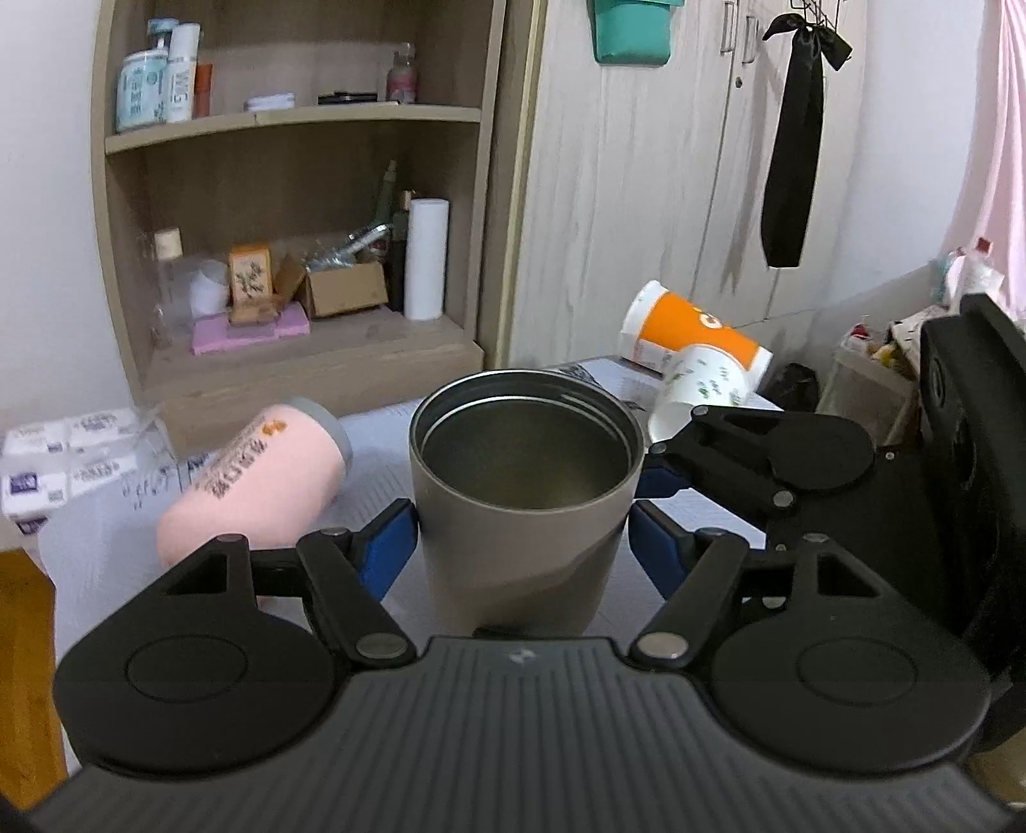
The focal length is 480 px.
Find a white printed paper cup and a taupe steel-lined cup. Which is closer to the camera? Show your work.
White printed paper cup: at (703, 374), depth ≈ 32.8 cm
Taupe steel-lined cup: at (525, 464), depth ≈ 18.2 cm
Compare the depths: 18.2 < 32.8
Closer: taupe steel-lined cup
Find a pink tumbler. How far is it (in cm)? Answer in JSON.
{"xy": [269, 484], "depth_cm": 19.1}
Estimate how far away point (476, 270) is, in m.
0.640
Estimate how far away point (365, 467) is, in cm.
28.3
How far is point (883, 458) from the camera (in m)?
0.129
